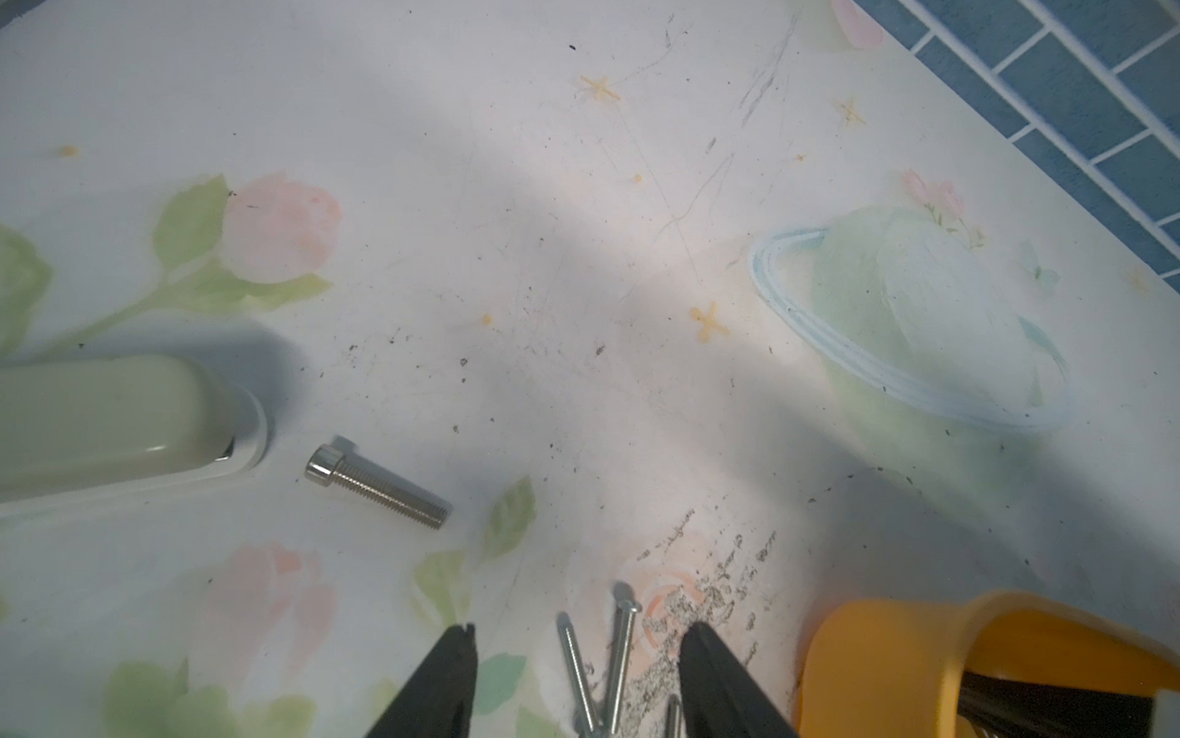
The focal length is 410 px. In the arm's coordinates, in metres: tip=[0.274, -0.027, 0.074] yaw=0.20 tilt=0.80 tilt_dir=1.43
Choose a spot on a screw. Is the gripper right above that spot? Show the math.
Screw: at (329, 470)
Going straight down, the gripper lands at: (519, 587)
Error right in the image ≈ -0.067 m
Error up in the image ≈ 0.038 m
Image right, in the arm's axes = (cos(yaw), sin(yaw)) = (cos(0.20), sin(0.20)) = (0.980, 0.199)
Image up, in the arm's axes = (-sin(yaw), cos(yaw)) = (-0.199, 0.980)
Move = error right × image right + error up × image up = -0.067 × (0.980, 0.199) + 0.038 × (-0.199, 0.980) = (-0.073, 0.024) m
Target = tip + move = (0.274, -0.027) + (-0.073, 0.024) = (0.201, -0.003) m
Length of the move = √((-0.073)² + 0.024²) = 0.077 m
Lined up (within 0.02 m)? 0.077 ≥ 0.02, so no
